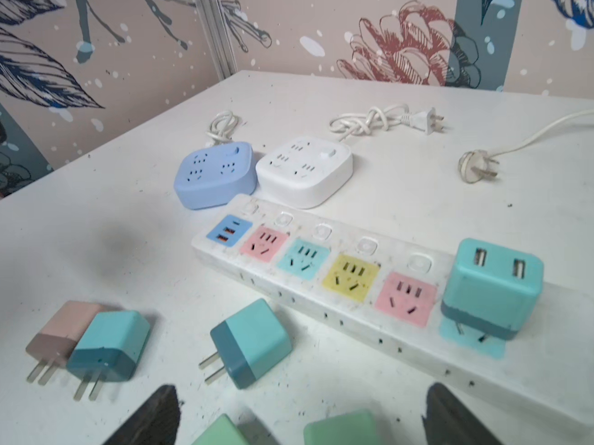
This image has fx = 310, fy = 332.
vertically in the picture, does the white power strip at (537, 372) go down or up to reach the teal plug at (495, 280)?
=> up
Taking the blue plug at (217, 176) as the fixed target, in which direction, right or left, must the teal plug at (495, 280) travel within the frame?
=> left
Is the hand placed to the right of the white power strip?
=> no
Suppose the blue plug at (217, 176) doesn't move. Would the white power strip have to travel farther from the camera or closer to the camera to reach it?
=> farther
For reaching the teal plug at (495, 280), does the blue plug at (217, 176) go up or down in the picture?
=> down
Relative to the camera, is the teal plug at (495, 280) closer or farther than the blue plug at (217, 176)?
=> closer
